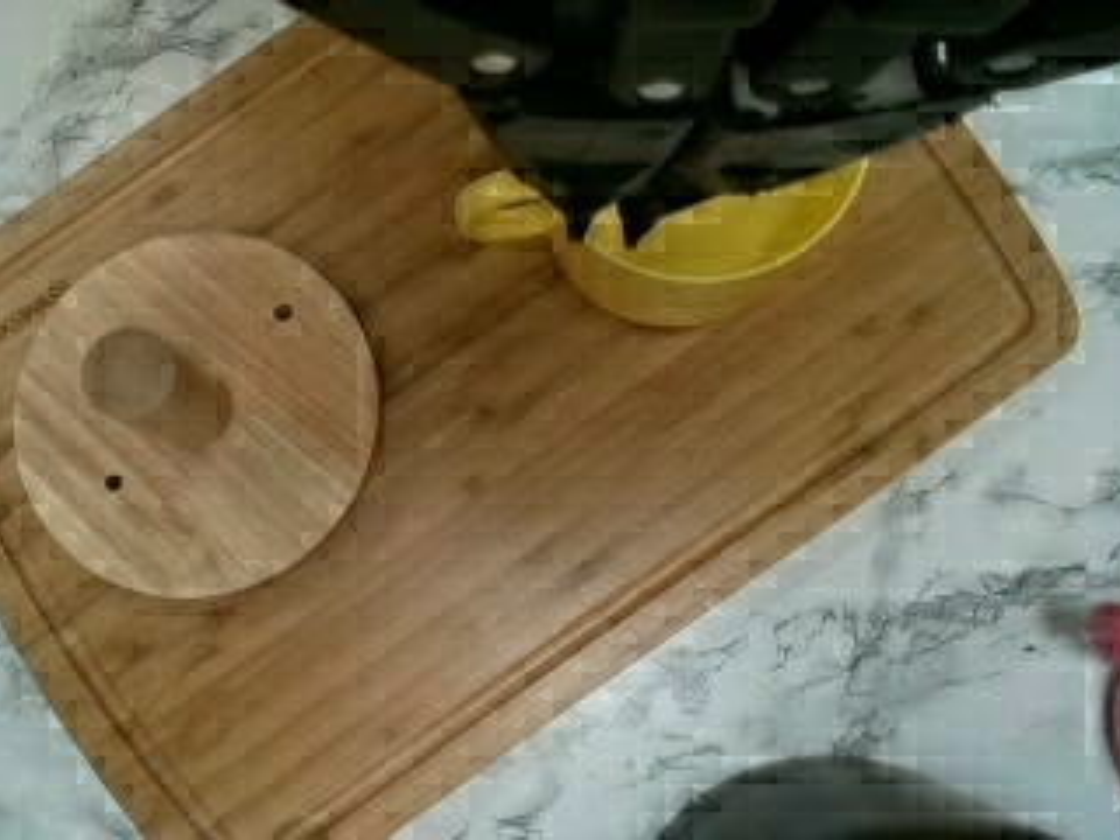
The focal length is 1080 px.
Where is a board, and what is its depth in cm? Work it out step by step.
Position in the image: (617, 460)
Endpoints: (255, 53), (663, 639)
Apparent size = √((663 − 255)² + (639 − 53)²) = 714 px
Real size ≈ 30.1 cm
Depth = focal length × real size ÷ apparent size = 1080 × 30.1 ÷ 714 = 45.5 cm
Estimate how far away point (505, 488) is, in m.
0.421
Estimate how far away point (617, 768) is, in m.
0.415
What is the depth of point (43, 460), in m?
0.416
